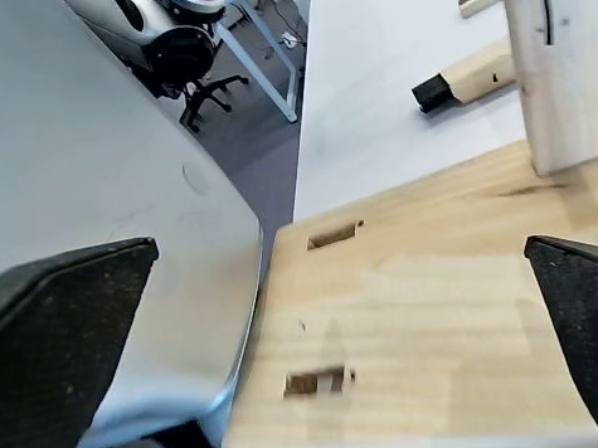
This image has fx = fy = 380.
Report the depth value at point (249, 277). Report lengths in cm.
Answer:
24.2 cm
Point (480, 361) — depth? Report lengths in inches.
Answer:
5.9 in
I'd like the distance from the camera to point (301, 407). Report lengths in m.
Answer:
0.191 m
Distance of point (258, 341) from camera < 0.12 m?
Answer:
no
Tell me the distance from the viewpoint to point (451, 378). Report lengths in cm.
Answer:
15.4 cm
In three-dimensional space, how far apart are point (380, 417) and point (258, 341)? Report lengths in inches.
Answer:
3.8 in
